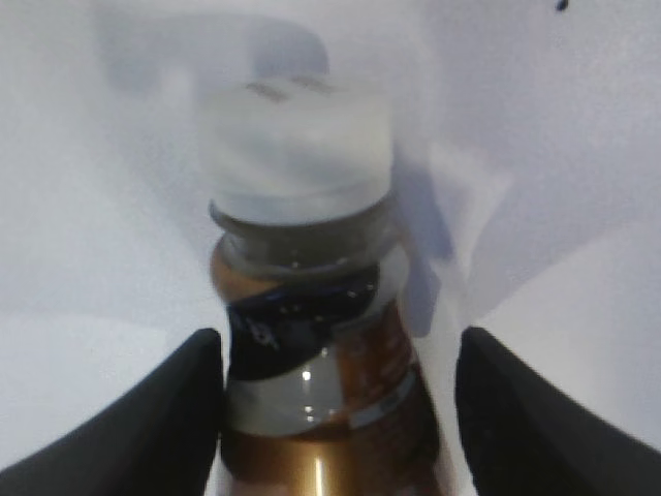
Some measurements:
Prompt: Work out how far left or right the coffee @ column 311, row 362 is from the claw. Give it in centimetres.
Response: I'd say 0.5 centimetres to the left.

Prompt: How far does the coffee @ column 311, row 362 lie from the point of view of this shot in centimetres?
Response: The coffee @ column 311, row 362 sits about 8.6 centimetres away.

Prompt: Based on the wrist camera, what up or down move of the end effector aligns it with the coffee @ column 311, row 362 in centimetres?
Response: A correction of 2.1 centimetres up.

